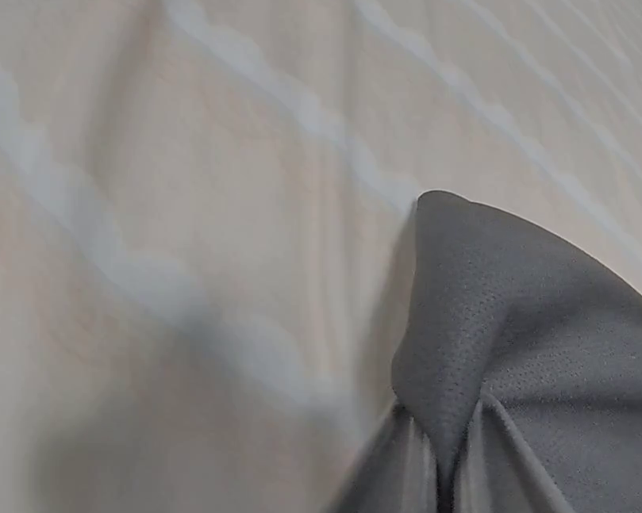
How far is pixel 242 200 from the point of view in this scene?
4.87 inches

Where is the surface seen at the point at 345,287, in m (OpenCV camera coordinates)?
(0.007, 0.009, 0.127)

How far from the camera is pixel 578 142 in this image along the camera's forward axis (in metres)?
0.206

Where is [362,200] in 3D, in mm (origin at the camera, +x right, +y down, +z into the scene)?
(13, -19, 139)

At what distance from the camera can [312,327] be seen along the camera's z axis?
0.120 m

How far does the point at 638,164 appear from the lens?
9.08 inches

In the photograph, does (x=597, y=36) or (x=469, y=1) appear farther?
(x=597, y=36)

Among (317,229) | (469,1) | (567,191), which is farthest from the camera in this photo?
(469,1)

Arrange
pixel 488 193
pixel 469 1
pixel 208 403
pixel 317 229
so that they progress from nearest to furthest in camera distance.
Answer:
pixel 208 403, pixel 317 229, pixel 488 193, pixel 469 1

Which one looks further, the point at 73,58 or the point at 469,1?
the point at 469,1

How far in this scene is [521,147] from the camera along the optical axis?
0.597ft

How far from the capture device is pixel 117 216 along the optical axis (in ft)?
0.359

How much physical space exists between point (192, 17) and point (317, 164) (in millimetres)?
72

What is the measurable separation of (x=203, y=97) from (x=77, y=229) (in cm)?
5.6

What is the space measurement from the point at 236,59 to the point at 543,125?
16.4 cm

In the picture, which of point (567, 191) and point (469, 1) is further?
point (469, 1)

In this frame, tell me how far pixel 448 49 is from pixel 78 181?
173mm

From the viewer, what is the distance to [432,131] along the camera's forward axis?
0.162 m

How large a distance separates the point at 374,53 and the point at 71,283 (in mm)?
140

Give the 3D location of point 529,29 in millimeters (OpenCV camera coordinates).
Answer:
(138, -156, 230)

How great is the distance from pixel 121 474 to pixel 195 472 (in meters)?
0.017

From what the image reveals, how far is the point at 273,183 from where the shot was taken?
12.9 centimetres

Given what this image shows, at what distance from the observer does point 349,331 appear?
0.403 ft
